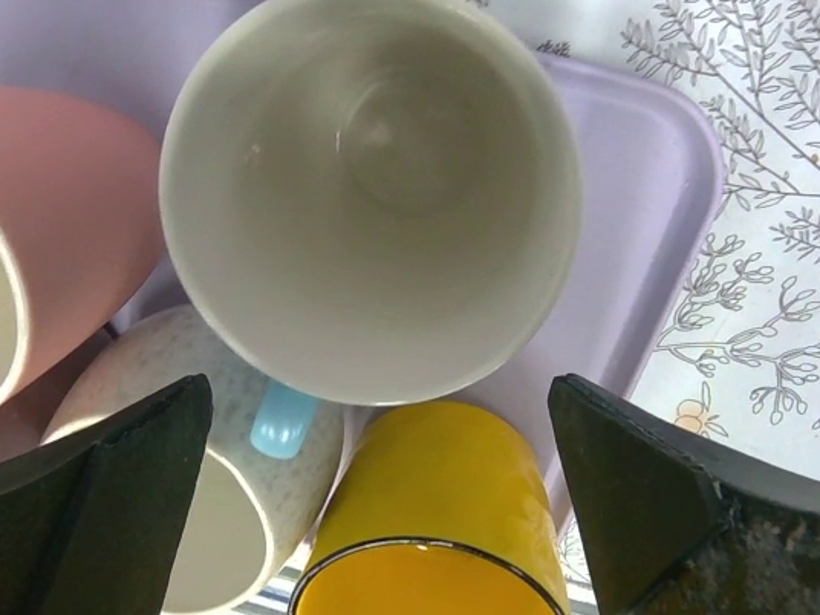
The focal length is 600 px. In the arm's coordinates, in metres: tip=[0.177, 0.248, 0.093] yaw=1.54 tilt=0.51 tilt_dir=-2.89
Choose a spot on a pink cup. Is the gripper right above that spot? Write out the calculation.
Pink cup: pixel (26, 221)
Spot straight below the gripper: (418, 280)
Offset right in the picture: about -0.080 m
Offset up in the picture: about 0.044 m
Picture right, in the arm's axes = (cos(yaw), sin(yaw)) = (cos(1.54), sin(1.54)) = (0.031, 1.000)
Picture up, in the arm's axes = (-sin(yaw), cos(yaw)) = (-1.000, 0.031)
Move = offset right * picture right + offset up * picture up = -0.080 * (0.031, 1.000) + 0.044 * (-1.000, 0.031) = (-0.046, -0.079) m
New position = tip + move = (0.177, 0.248) + (-0.046, -0.079) = (0.131, 0.169) m
Length of the move = sqrt((-0.046)^2 + (-0.079)^2) = 0.091 m
Lined up (within 0.02 m)? 0.091 >= 0.02, so no
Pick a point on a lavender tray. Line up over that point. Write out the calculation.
Lavender tray: pixel (104, 25)
Spot straight below the gripper: (418, 280)
Offset right in the picture: about -0.112 m
Offset up in the picture: about 0.091 m
Picture right, in the arm's axes = (cos(yaw), sin(yaw)) = (cos(1.54), sin(1.54)) = (0.031, 1.000)
Picture up, in the arm's axes = (-sin(yaw), cos(yaw)) = (-1.000, 0.031)
Move = offset right * picture right + offset up * picture up = -0.112 * (0.031, 1.000) + 0.091 * (-1.000, 0.031) = (-0.094, -0.109) m
New position = tip + move = (0.177, 0.248) + (-0.094, -0.109) = (0.083, 0.139) m
Length of the move = sqrt((-0.094)^2 + (-0.109)^2) = 0.144 m
Lined up before moving (within 0.02 m)? 0.144 >= 0.02, so no
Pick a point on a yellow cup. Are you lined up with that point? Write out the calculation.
Yellow cup: pixel (433, 577)
Spot straight below the gripper: (418, 280)
Offset right in the picture: about 0.012 m
Offset up in the picture: about -0.096 m
Picture right, in the arm's axes = (cos(yaw), sin(yaw)) = (cos(1.54), sin(1.54)) = (0.031, 1.000)
Picture up, in the arm's axes = (-sin(yaw), cos(yaw)) = (-1.000, 0.031)
Move = offset right * picture right + offset up * picture up = 0.012 * (0.031, 1.000) + (-0.096) * (-1.000, 0.031) = (0.096, 0.009) m
New position = tip + move = (0.177, 0.248) + (0.096, 0.009) = (0.273, 0.257) m
Length of the move = sqrt(0.096^2 + 0.009^2) = 0.096 m
Lined up (within 0.02 m)? 0.096 >= 0.02, so no
